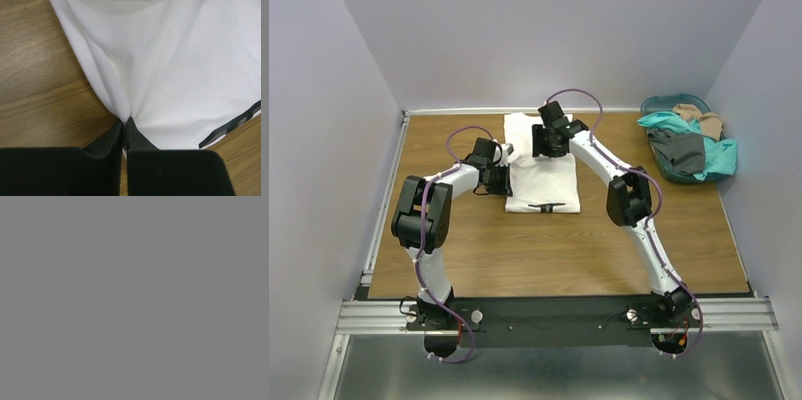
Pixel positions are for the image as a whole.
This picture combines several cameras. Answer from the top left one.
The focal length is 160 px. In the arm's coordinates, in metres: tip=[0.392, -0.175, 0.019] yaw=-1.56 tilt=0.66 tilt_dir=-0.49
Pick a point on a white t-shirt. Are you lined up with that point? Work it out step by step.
White t-shirt: pixel (183, 61)
Spot straight below the gripper: (124, 120)
Gap right in the picture ~ 0.058 m
Gap up in the picture ~ 0.052 m
Picture right, in the arm's axes = (cos(yaw), sin(yaw)) = (cos(-1.56), sin(-1.56)) = (0.011, -1.000)
Picture up, in the arm's axes = (-sin(yaw), cos(yaw)) = (1.000, 0.011)
Move = gap right * picture right + gap up * picture up = 0.058 * (0.011, -1.000) + 0.052 * (1.000, 0.011) = (0.053, -0.057) m
Goal = tip + move = (0.392, -0.175) + (0.053, -0.057) = (0.445, -0.232) m
Length of the move = sqrt(0.053**2 + (-0.057)**2) = 0.078 m
Lined up (within 0.02 m)? 0.078 >= 0.02, so no
